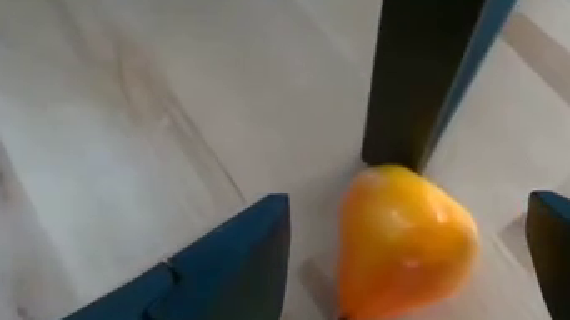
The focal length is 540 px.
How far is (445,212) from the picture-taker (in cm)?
11.0

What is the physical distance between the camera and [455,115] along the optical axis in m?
0.148

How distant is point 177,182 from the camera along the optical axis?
14.7 cm

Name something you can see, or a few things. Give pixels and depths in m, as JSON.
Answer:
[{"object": "small orange fruit", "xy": [404, 244], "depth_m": 0.109}]

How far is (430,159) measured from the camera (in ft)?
0.467

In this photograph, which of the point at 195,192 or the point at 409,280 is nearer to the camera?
the point at 409,280

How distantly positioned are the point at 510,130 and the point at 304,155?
0.191ft

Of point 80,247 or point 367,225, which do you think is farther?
point 80,247

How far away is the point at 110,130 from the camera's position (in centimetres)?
15.5

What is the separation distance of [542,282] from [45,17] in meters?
0.157

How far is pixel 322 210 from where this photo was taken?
140 mm

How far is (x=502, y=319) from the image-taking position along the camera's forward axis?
0.409 feet

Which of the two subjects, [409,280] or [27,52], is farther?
[27,52]

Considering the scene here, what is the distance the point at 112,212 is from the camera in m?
0.145

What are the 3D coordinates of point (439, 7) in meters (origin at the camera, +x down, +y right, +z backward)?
(-0.022, 0.022, -0.074)

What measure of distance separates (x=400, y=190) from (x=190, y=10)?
9.4cm

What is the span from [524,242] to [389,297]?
0.043 m

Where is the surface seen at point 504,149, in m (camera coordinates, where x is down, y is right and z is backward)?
(-0.003, 0.060, -0.142)
